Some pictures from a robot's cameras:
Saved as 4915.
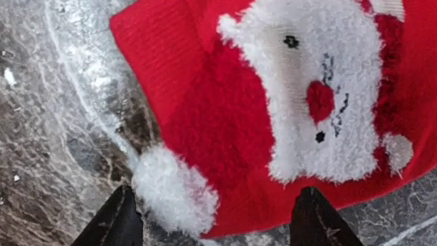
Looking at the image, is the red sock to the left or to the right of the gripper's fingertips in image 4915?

right

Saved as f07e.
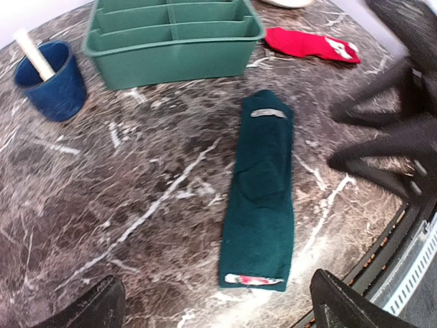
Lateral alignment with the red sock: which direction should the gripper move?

right

